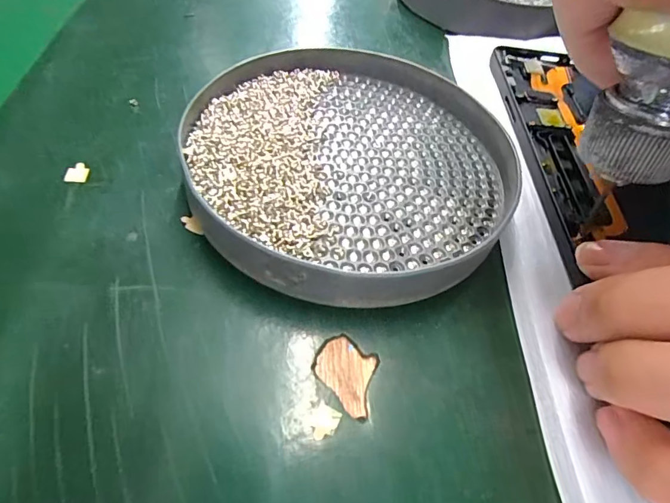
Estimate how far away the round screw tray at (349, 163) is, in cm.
15.6
